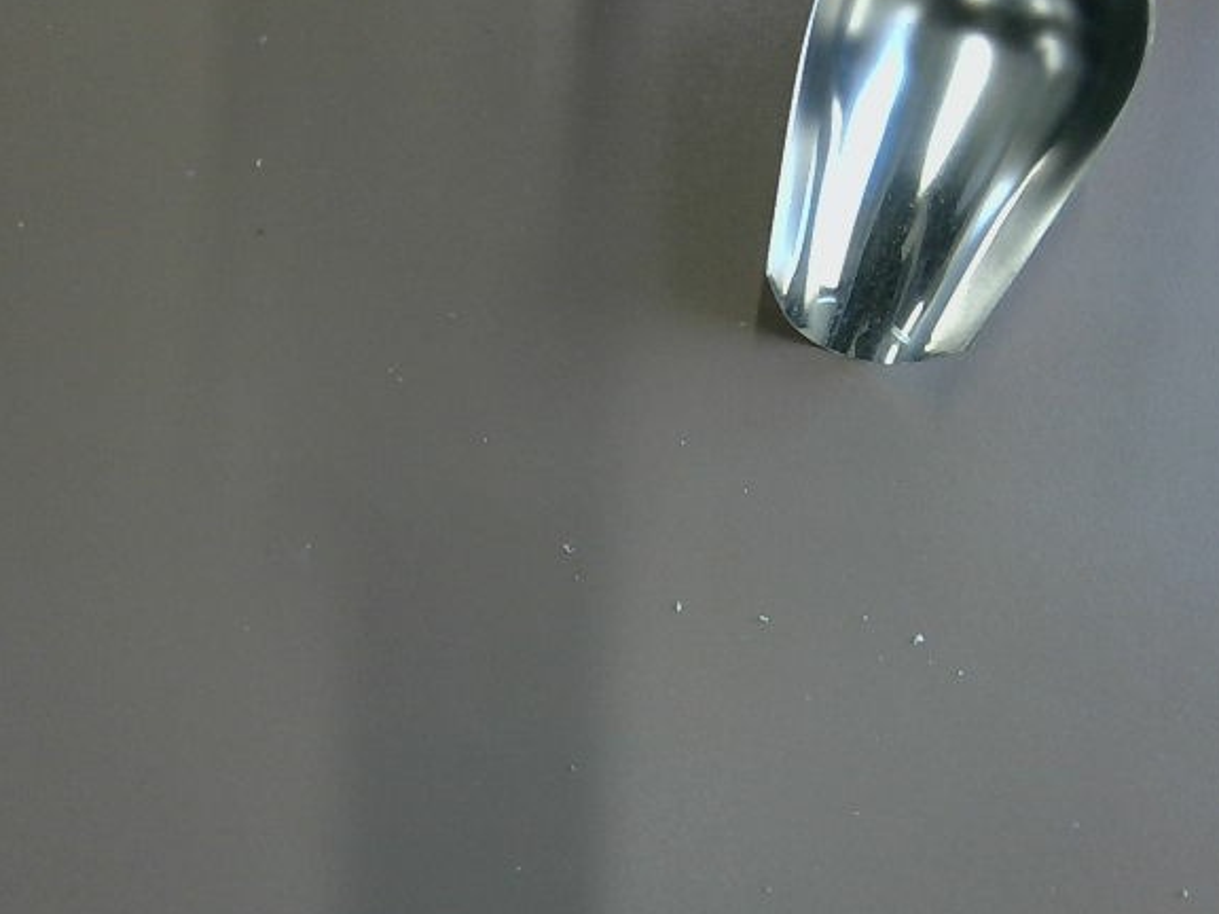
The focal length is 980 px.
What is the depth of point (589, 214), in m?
0.328
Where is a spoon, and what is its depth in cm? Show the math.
Location: (970, 66)
Edges: (793, 114), (1087, 164)
Size in pixels = sqrt((1087 - 793)^2 + (164 - 114)^2) = 298 px
Actual size ≈ 8.8 cm
Depth = focal length * actual size / size in pixels = 980 * 8.8 / 298 = 28.9 cm
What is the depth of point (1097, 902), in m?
0.322
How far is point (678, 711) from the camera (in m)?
0.329
